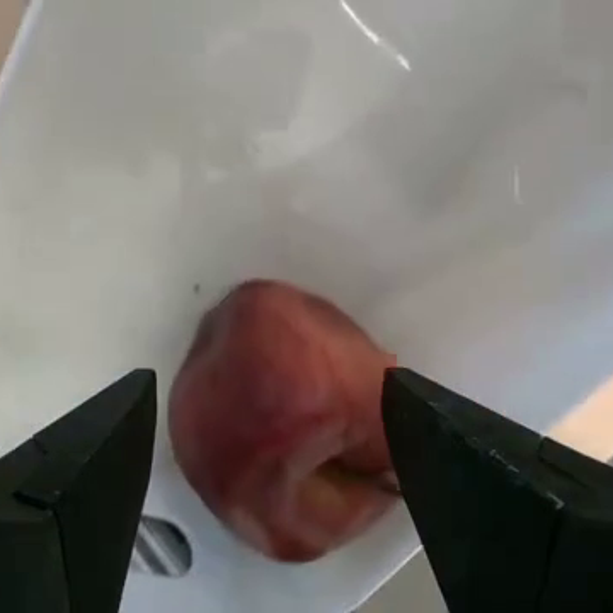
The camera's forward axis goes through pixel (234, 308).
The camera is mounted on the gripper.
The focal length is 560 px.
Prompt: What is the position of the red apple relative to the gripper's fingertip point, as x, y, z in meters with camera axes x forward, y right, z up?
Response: 0.025, 0.000, -0.011

